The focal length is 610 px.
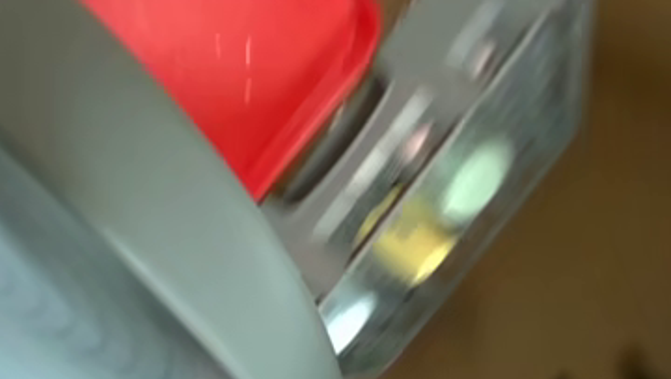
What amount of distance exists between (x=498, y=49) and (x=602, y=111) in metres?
0.576

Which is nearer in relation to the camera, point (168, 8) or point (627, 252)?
point (168, 8)

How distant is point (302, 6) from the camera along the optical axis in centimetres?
41.7

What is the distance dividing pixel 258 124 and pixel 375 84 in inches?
5.10

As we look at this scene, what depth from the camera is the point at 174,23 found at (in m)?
0.340

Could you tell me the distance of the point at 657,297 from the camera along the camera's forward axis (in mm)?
861

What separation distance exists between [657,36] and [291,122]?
1.964ft

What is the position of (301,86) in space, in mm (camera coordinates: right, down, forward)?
(-27, -78, 472)

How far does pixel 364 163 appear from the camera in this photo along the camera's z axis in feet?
1.713

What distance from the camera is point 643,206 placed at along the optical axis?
91.3 centimetres

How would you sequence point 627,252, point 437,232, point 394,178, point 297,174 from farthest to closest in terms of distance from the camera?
point 627,252
point 437,232
point 297,174
point 394,178

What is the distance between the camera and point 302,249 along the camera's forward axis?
0.521m

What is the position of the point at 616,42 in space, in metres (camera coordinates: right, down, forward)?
(0.425, -0.222, 0.919)

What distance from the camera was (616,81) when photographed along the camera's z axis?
996 mm

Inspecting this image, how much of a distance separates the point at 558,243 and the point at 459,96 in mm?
521

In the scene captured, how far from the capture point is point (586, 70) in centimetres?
76.4

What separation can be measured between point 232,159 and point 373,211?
130 millimetres

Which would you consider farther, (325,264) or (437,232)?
(437,232)

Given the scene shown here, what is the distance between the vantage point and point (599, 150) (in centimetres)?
96.9

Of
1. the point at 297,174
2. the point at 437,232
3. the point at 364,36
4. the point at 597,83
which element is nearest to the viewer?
the point at 364,36

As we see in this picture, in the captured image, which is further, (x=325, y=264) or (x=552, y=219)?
(x=552, y=219)

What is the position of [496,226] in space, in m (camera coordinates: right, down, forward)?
(0.253, 0.059, 0.947)

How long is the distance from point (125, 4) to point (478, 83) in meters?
0.295
